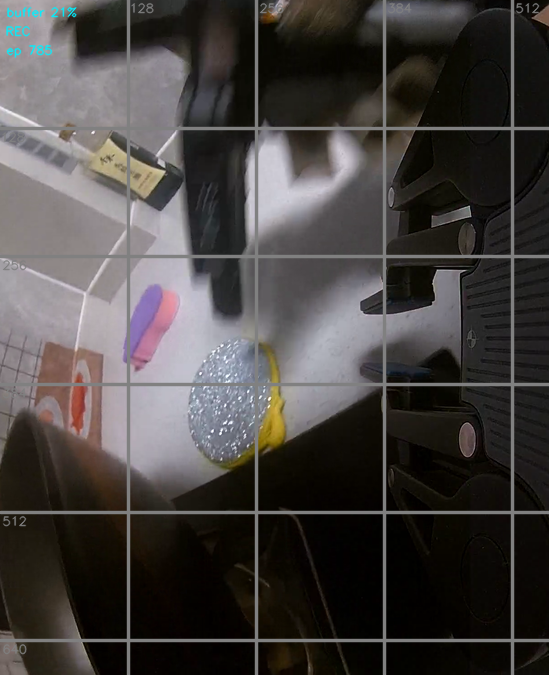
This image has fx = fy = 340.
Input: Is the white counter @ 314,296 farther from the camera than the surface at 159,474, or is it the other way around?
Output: The surface at 159,474
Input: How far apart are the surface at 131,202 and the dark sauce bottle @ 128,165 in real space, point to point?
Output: Approx. 0.085 metres
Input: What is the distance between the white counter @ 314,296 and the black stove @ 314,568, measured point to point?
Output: Approx. 0.203 metres
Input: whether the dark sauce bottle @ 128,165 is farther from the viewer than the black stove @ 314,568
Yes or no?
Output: Yes
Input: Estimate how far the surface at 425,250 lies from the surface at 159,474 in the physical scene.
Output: Approx. 0.360 metres
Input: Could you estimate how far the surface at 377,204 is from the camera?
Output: Approx. 0.256 metres
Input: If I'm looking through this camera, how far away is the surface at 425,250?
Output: Approx. 0.076 metres
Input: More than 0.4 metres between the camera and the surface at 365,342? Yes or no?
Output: No
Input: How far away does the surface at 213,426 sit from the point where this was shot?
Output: Approx. 0.282 metres
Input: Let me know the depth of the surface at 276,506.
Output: Approx. 0.219 metres
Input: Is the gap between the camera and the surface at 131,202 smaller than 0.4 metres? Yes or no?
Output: No
